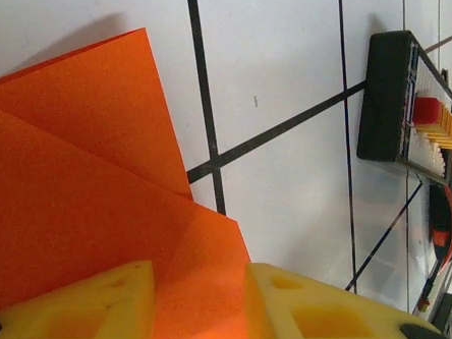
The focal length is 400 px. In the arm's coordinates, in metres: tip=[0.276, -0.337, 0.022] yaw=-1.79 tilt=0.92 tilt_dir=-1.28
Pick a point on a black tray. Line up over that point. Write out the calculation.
Black tray: pixel (384, 103)
Spot straight below the gripper: (182, 277)
Gap right in the picture ~ 0.148 m
Gap up in the picture ~ 0.044 m
Picture right, in the arm's axes = (cos(yaw), sin(yaw)) = (cos(-1.79), sin(-1.79)) = (-0.217, -0.976)
Picture up, in the arm's axes = (-sin(yaw), cos(yaw)) = (0.976, -0.217)
Move = gap right * picture right + gap up * picture up = 0.148 * (-0.217, -0.976) + 0.044 * (0.976, -0.217) = (0.011, -0.154) m
Goal = tip + move = (0.276, -0.337) + (0.011, -0.154) = (0.287, -0.491) m
Length of the move = sqrt(0.011**2 + (-0.154)**2) = 0.154 m
Lined up already (within 0.02 m)? 0.154 >= 0.02, so no
